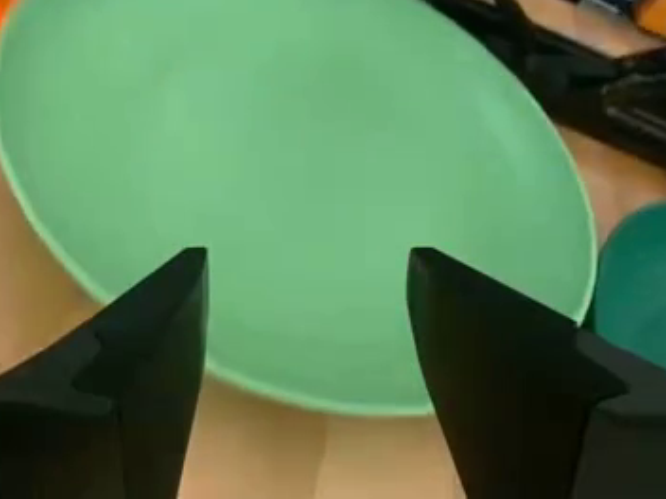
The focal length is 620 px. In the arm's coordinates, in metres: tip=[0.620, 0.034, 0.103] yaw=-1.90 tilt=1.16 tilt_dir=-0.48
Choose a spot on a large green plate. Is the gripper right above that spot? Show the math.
Large green plate: at (250, 110)
Spot straight below the gripper: (178, 462)
Offset right in the picture ~ 0.018 m
Offset up in the picture ~ 0.150 m
Picture right, in the arm's axes = (cos(yaw), sin(yaw)) = (cos(-1.90), sin(-1.90)) = (-0.323, -0.946)
Picture up, in the arm's axes = (-sin(yaw), cos(yaw)) = (0.946, -0.323)
Move = offset right * picture right + offset up * picture up = 0.018 * (-0.323, -0.946) + 0.150 * (0.946, -0.323) = (0.136, -0.065) m
Target = tip + move = (0.620, 0.034) + (0.136, -0.065) = (0.756, -0.031) m
Length of the move = sqrt(0.136**2 + (-0.065)**2) = 0.151 m
Lined up (within 0.02 m)? 0.151 >= 0.02, so no
